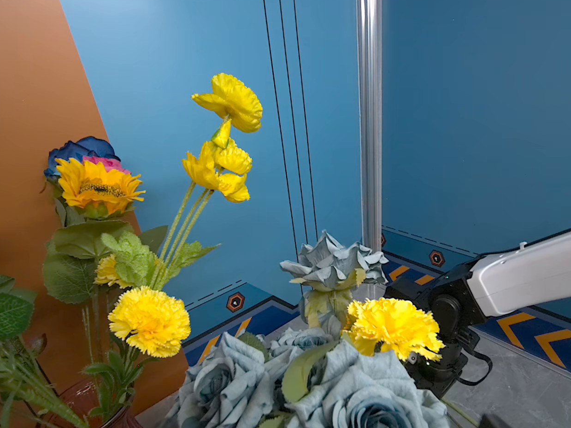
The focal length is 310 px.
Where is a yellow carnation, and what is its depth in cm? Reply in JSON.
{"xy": [147, 317], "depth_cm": 28.6}
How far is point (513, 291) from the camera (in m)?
0.34
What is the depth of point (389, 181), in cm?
86.4
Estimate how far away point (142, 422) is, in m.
0.60
